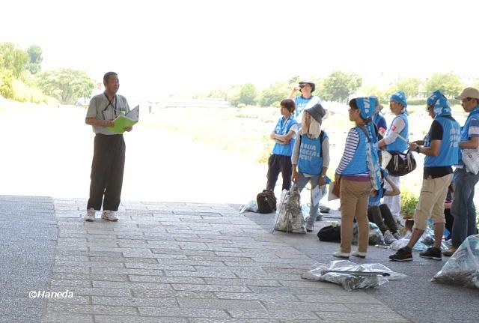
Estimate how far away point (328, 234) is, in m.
8.344
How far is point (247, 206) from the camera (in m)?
10.391
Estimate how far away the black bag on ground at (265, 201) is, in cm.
1028.9
